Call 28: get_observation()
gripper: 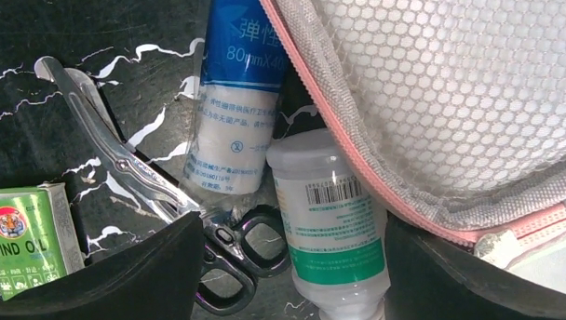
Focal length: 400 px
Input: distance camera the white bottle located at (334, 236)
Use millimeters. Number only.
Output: 150
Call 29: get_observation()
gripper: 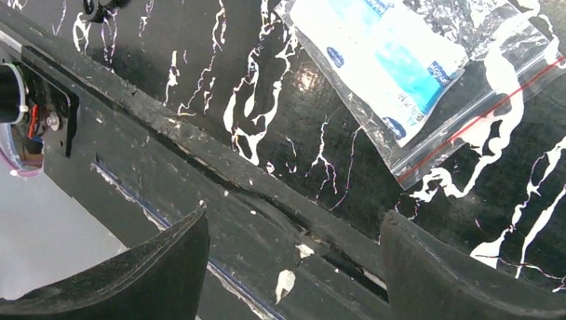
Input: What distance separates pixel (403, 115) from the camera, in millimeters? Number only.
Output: 196
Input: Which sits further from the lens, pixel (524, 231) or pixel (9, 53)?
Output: pixel (9, 53)
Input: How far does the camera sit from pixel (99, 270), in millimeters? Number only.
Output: 91
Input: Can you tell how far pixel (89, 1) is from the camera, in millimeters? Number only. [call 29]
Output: 360
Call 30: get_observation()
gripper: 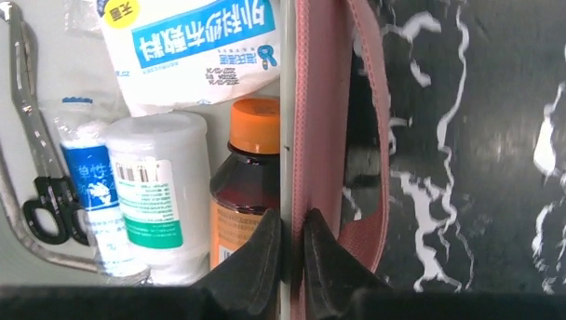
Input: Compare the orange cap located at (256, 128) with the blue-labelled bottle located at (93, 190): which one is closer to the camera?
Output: orange cap
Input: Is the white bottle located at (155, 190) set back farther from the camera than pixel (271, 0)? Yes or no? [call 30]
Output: Yes.
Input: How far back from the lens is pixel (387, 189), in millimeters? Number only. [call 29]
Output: 216
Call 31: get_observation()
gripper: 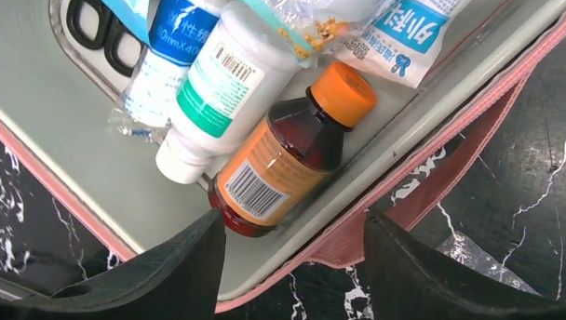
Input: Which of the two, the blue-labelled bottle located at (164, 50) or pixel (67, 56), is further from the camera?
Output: pixel (67, 56)
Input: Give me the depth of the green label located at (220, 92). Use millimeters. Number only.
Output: 191
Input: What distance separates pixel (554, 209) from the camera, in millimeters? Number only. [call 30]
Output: 180
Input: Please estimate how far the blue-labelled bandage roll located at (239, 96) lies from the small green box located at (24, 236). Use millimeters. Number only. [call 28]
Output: 115
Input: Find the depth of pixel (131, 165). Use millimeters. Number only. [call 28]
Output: 191
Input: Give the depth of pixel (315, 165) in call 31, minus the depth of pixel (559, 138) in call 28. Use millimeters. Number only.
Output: 54
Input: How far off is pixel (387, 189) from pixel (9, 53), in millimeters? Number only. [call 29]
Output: 471
